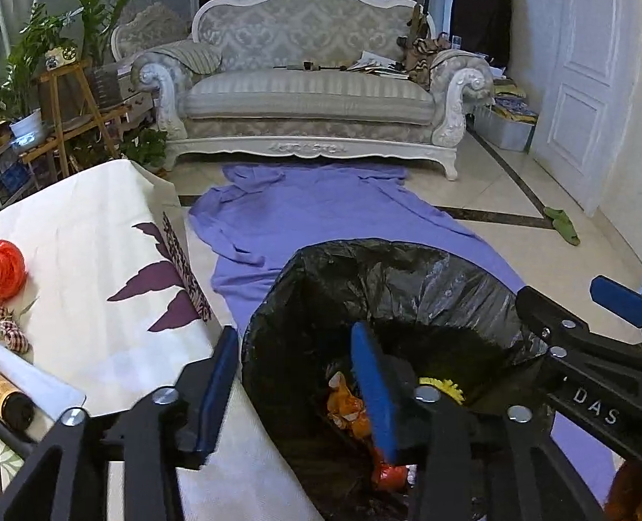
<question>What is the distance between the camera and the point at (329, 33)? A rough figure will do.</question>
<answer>Approx. 167cm.</answer>
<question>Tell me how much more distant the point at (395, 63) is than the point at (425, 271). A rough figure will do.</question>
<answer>Approx. 134cm.</answer>
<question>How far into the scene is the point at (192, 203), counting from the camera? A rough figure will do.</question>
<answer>Approx. 137cm.</answer>
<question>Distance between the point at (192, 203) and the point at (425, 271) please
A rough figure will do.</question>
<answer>Approx. 128cm.</answer>
